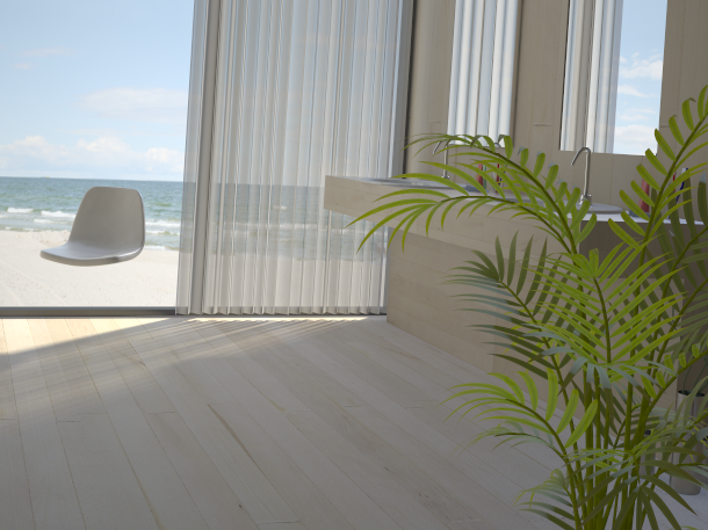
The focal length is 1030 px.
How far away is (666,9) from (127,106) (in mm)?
12381

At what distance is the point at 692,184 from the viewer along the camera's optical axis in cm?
343

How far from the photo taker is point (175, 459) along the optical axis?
3.11m

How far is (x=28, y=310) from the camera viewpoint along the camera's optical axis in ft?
16.7

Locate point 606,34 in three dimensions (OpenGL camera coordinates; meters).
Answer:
(0.98, 0.89, -3.90)

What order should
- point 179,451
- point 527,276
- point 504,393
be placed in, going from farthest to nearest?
point 527,276 → point 179,451 → point 504,393

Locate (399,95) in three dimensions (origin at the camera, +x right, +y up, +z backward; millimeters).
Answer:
(250, 920, -5523)

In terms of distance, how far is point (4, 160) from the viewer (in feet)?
48.1

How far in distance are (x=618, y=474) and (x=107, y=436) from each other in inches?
79.9

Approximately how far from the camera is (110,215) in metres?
4.89

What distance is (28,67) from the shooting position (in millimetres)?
14590

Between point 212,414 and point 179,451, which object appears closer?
point 179,451

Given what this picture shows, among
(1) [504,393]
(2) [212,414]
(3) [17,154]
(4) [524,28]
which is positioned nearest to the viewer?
(1) [504,393]

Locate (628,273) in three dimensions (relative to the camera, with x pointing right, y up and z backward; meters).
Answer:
(0.85, -0.02, -3.20)

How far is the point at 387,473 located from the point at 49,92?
12835 mm

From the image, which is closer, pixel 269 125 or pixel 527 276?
pixel 527 276

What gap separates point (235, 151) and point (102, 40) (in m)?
10.4

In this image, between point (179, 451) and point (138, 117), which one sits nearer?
point (179, 451)

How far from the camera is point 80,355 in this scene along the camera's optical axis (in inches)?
172

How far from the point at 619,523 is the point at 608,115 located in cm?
254

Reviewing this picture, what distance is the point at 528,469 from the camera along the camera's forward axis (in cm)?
323

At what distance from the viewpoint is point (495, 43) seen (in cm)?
468

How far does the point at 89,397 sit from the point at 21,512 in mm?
1104
